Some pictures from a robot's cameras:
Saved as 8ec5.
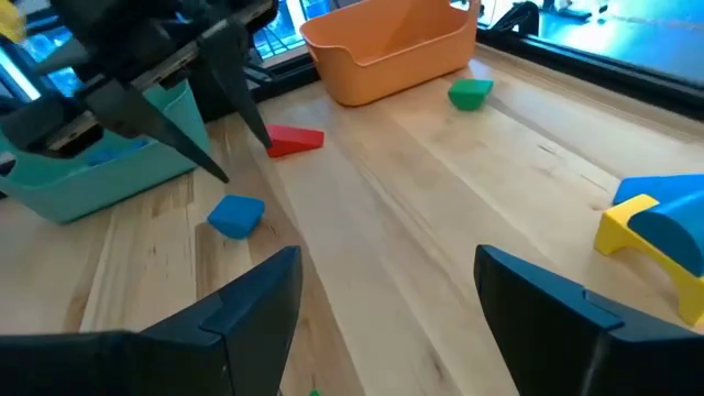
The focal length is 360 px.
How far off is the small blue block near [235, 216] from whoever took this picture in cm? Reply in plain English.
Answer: Around 28.7 centimeters.
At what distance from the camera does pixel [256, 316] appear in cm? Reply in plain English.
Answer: Maybe 7.1 centimeters.
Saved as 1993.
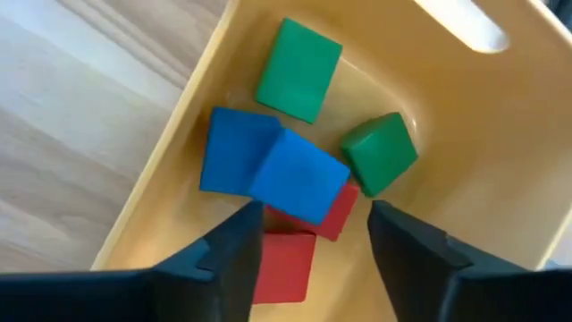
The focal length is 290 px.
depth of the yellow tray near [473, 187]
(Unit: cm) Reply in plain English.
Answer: The yellow tray near [473, 187] sits about 13.2 centimeters away.
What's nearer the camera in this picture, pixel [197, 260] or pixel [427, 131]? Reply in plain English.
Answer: pixel [197, 260]
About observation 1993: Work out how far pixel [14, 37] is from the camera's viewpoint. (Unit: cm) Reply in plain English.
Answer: 12.3 centimeters, roughly.
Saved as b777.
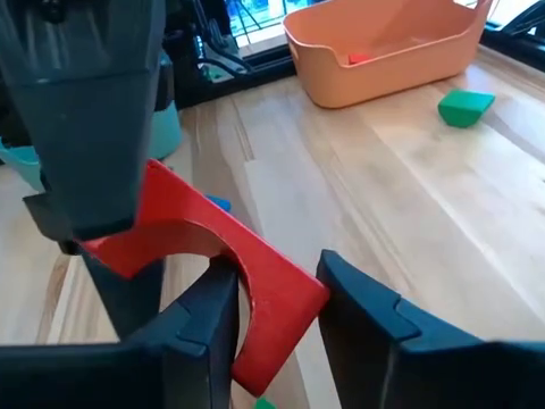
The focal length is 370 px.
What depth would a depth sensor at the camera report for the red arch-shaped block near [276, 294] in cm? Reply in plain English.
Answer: The red arch-shaped block near [276, 294] sits about 8.7 centimeters away.
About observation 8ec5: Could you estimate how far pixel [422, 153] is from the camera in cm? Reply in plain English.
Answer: It's about 32.9 centimeters away.
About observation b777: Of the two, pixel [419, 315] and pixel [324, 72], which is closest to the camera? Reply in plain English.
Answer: Pixel [419, 315], by the look of it.
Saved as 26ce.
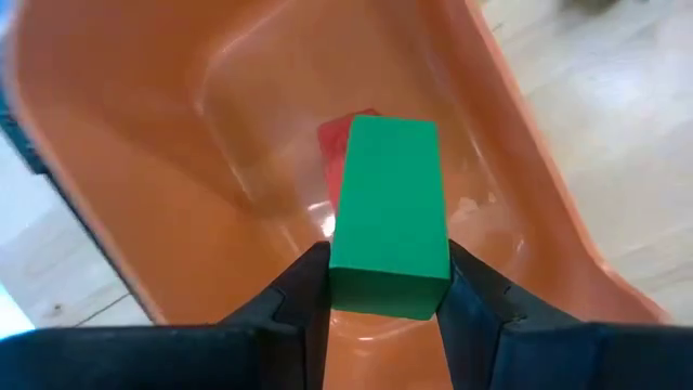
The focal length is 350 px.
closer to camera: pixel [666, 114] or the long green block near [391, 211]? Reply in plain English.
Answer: The long green block near [391, 211], it seems.
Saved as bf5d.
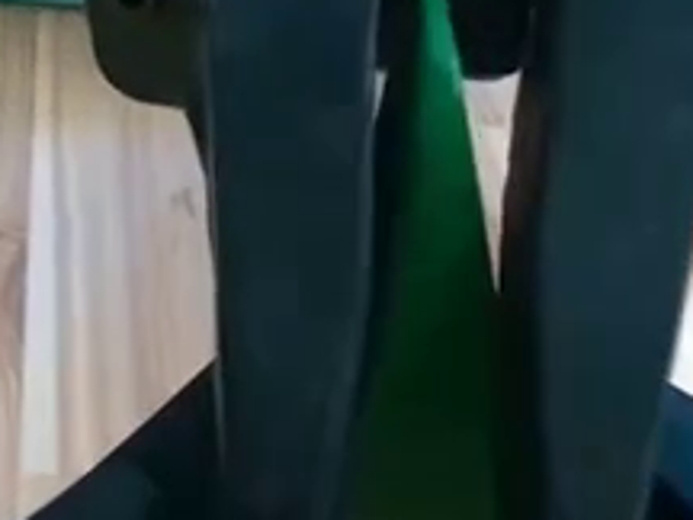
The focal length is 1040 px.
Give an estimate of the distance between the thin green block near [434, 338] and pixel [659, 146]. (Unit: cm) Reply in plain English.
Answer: Approximately 2.9 centimeters.
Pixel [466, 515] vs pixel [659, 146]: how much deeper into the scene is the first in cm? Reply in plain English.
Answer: My estimate is 2.2 centimeters.
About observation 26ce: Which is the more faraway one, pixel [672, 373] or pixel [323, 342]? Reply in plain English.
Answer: The more distant is pixel [323, 342].
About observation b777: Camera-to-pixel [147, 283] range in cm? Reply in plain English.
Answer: Roughly 11.7 centimeters from the viewpoint.
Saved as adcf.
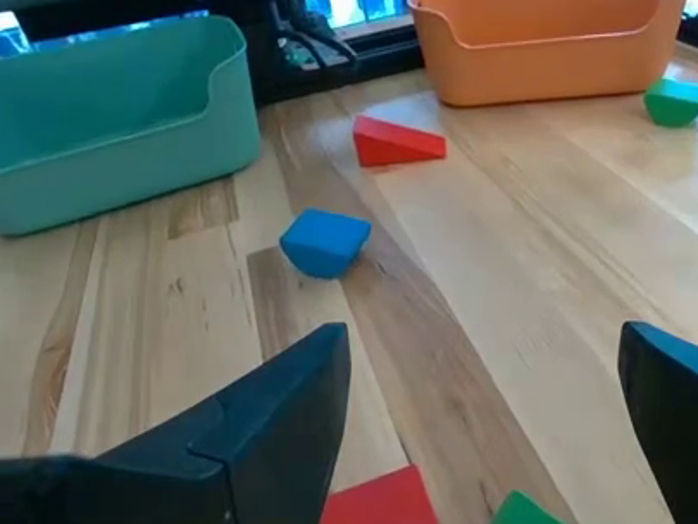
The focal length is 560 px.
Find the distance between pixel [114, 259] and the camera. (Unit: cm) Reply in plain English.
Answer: The depth is 35.1 centimeters.
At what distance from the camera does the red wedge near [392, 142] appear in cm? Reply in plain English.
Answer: The camera is 37.0 centimeters from the red wedge near [392, 142].
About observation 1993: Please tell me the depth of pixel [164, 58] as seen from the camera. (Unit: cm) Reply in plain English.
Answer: Close to 13.8 centimeters.
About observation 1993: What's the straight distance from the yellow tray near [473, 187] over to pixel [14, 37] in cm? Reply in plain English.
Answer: Approximately 21.1 centimeters.
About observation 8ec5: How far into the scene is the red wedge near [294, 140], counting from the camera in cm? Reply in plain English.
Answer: Looks like 37.1 centimeters.
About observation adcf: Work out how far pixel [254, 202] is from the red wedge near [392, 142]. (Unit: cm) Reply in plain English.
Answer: It comes to 9.7 centimeters.
